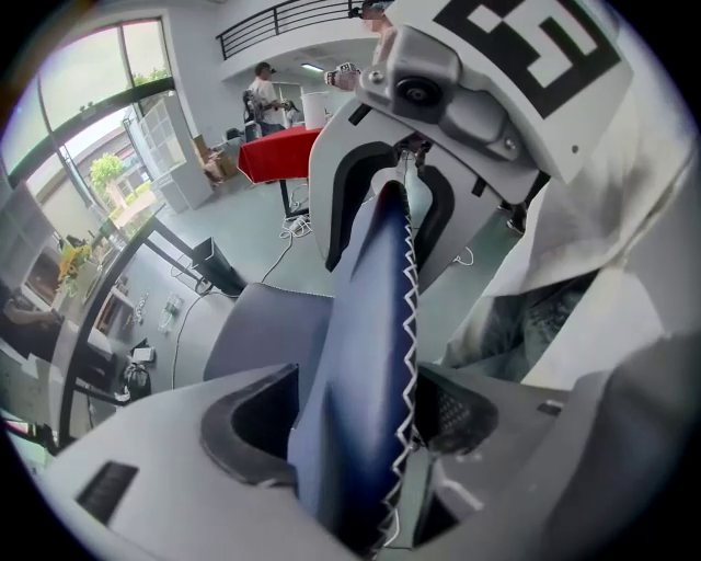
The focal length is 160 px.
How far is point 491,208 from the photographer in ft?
0.291

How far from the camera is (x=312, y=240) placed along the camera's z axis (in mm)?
1306

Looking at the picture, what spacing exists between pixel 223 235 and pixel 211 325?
42.22 inches

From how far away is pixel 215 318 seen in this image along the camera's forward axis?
96.7 centimetres

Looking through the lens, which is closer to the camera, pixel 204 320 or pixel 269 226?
pixel 204 320

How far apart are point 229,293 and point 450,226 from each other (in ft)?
4.577

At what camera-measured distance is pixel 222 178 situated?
2585 millimetres

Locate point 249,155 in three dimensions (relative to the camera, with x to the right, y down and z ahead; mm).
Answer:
(-740, -911, 900)

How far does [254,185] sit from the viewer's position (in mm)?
2157

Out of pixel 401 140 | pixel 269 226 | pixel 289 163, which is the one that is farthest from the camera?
pixel 269 226

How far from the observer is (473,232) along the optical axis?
0.100m

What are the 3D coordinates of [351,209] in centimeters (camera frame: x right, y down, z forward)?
(-0.1, -5.6, 12.3)

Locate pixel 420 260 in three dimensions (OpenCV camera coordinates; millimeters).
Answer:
(50, -16, 117)

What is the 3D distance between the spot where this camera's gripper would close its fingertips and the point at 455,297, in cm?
110.7

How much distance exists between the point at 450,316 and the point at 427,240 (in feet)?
3.325

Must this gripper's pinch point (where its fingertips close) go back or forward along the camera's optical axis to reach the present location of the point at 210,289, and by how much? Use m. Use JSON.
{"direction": "forward", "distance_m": 0.974}

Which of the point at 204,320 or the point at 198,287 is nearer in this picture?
the point at 204,320

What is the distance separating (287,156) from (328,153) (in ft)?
3.713

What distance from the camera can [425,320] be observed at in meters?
0.919

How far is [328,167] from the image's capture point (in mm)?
101

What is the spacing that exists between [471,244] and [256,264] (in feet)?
5.906

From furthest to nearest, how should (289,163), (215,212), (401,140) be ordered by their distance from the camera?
(215,212) → (289,163) → (401,140)

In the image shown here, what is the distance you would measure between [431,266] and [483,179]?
0.072 metres

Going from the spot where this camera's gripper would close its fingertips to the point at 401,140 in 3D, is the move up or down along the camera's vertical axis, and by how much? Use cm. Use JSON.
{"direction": "up", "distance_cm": 14.3}

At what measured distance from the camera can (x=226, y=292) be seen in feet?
3.509

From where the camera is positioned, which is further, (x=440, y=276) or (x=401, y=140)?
(x=440, y=276)

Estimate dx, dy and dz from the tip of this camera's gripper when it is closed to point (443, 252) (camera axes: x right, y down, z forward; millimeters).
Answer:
(58, -75, 1)
